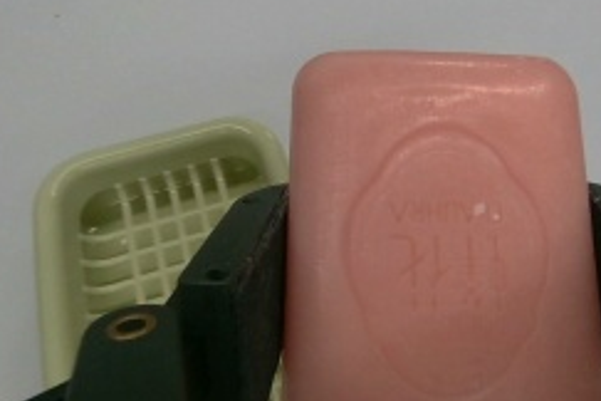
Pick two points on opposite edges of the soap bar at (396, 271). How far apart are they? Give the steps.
True size ~ 4.8 cm
Edge pixels: (288, 271), (594, 271)
Size in the image = 594 - 288 = 306 px
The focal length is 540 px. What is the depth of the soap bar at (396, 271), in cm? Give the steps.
Distance from the camera = focal length * true size / size in the image = 540 * 4.8 / 306 = 8.5 cm
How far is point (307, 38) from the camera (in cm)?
26.0
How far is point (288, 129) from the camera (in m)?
0.23
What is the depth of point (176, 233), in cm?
19.5
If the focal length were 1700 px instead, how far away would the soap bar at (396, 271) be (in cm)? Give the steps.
Distance from the camera = focal length * true size / size in the image = 1700 * 4.8 / 306 = 26.7 cm
